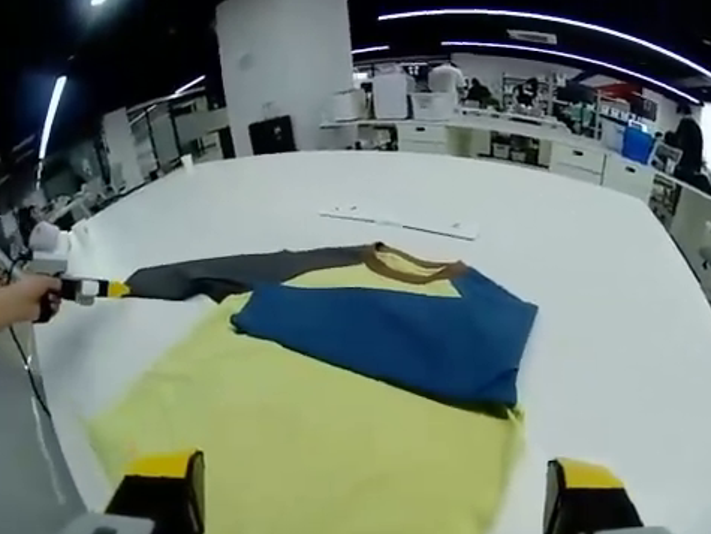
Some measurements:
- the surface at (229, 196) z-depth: 83.4 centimeters.
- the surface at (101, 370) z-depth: 29.9 centimeters.
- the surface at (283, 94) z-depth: 264.1 centimeters.
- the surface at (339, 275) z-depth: 39.7 centimeters.
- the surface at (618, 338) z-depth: 25.3 centimeters.
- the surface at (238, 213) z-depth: 69.6 centimeters.
